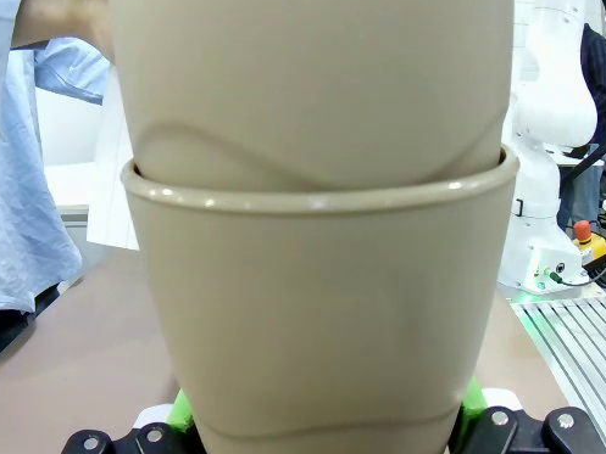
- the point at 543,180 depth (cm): 74.2
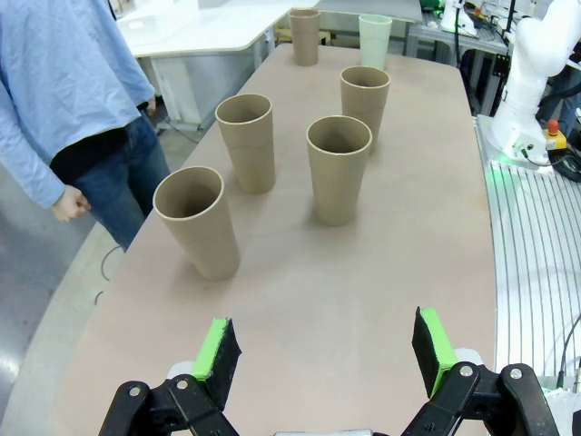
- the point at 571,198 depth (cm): 71.3
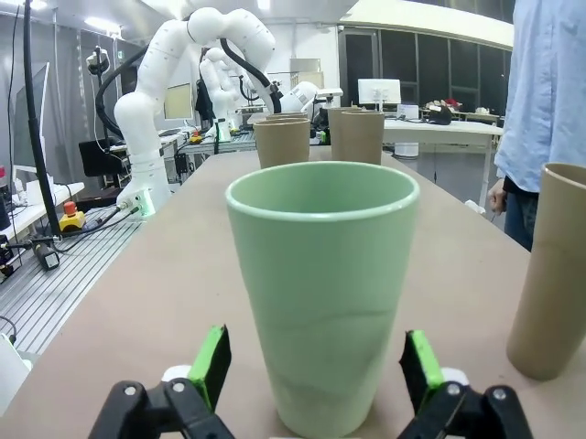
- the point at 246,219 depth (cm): 12.5
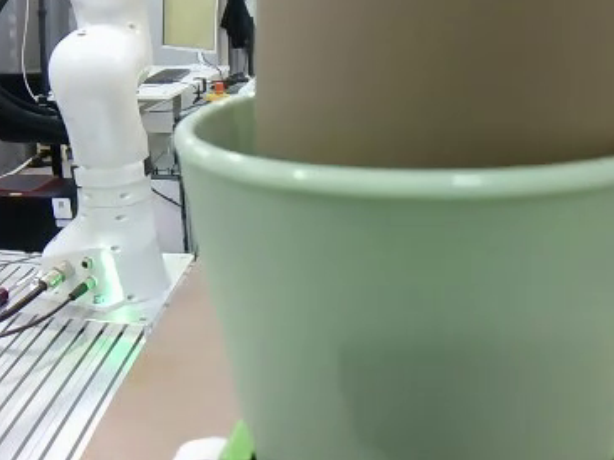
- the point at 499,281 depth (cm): 5.6
